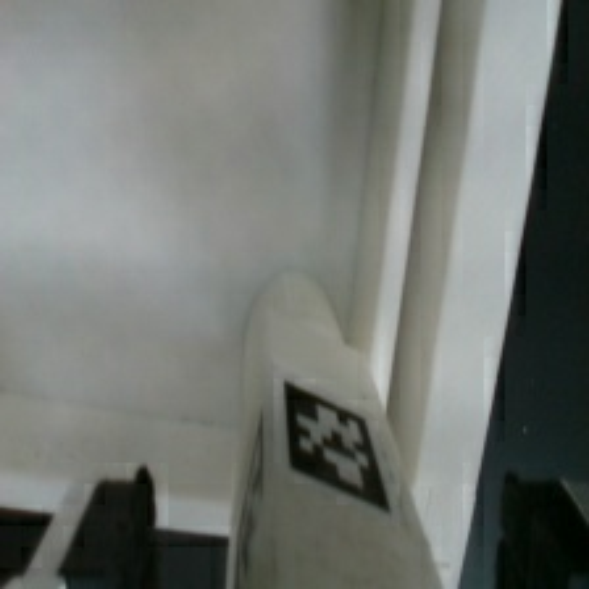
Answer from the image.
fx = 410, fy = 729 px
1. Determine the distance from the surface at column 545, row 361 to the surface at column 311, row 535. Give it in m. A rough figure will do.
About 0.13 m
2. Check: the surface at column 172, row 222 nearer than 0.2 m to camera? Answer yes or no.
Yes
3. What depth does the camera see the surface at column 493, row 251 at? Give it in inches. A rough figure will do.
About 5 in
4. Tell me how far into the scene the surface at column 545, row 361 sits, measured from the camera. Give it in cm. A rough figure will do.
About 16 cm
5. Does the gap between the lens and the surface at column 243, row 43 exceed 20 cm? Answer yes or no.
No
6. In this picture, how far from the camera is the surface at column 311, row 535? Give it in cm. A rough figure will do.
About 7 cm
